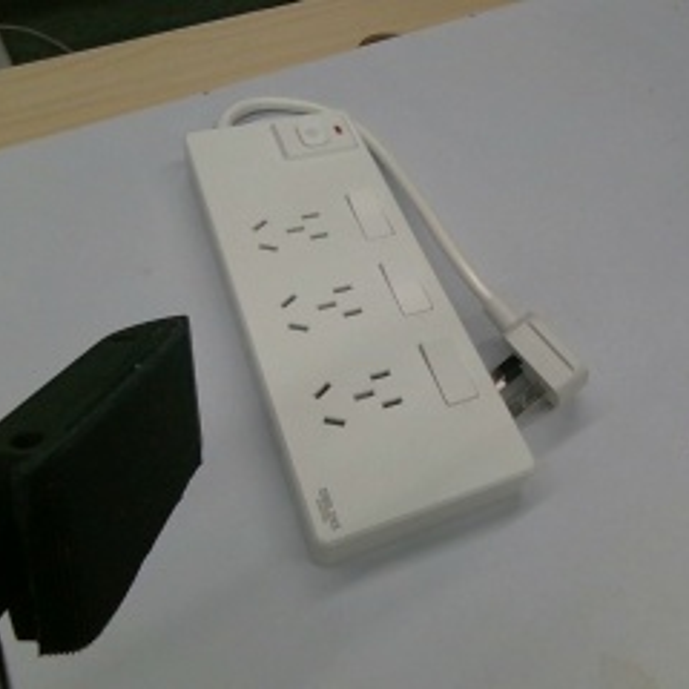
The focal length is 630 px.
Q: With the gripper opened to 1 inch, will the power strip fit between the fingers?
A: no
